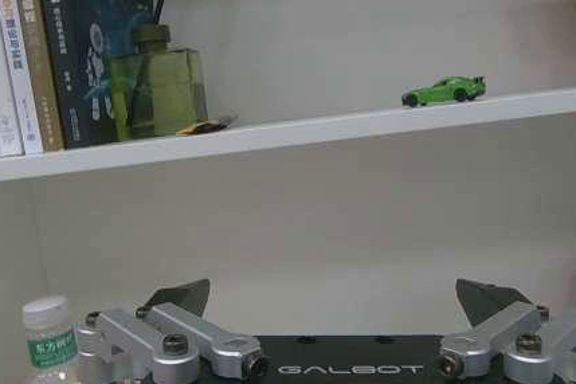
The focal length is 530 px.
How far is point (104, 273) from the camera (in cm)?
70.3
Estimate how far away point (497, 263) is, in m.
0.713
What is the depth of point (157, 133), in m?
0.560
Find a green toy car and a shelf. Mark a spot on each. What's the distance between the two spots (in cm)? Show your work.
Green toy car: at (443, 90), depth ≈ 50.9 cm
Shelf: at (278, 128), depth ≈ 44.9 cm
Offset in the image plane ≈ 16.1 cm
Depth offset = 50.9 - 44.9 = 6.0 cm
Straight-line distance = √(offset in the image plane² + depth offset²) = √(16.1² + 6.0²) = 17.2 cm
